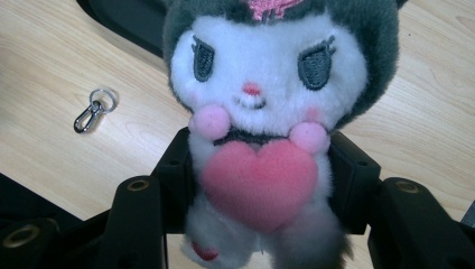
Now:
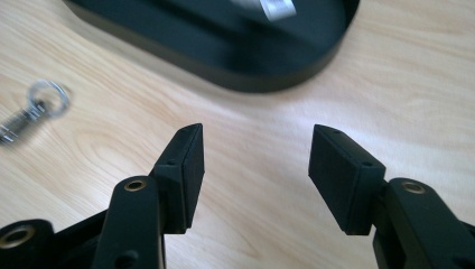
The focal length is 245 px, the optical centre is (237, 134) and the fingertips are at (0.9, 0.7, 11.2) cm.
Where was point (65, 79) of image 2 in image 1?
[110, 82]
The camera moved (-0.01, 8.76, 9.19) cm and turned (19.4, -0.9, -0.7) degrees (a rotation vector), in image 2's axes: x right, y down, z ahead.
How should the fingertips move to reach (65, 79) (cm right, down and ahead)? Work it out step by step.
Same point in image 1: (110, 82)
Lens distortion: small
With the camera's turn undone = (110, 82) rotated by (-19.4, 0.9, 0.7) degrees = (117, 164)
Parallax in y = 164 - 79 = 85 px
Pixels from centre = 164 - 134 = 30 px
Depth = (focal length · move down - pixels from centre · move ahead) / parallax = (245 · 8.76 - 30 · 9.19) / 85 = (2146.2 - 275.7) / 85 = 1870.5 / 85 = 22.0 cm
Right of the camera ≈ -15.6 cm
Down from the camera ≈ -5.0 cm
From the fingertips = (right, down, depth) - fingertips = (-15.6, -5.0, 22.0) - (0.9, 0.7, 11.2) = (-16.5, -5.7, 10.8) cm
Between the fingers? no
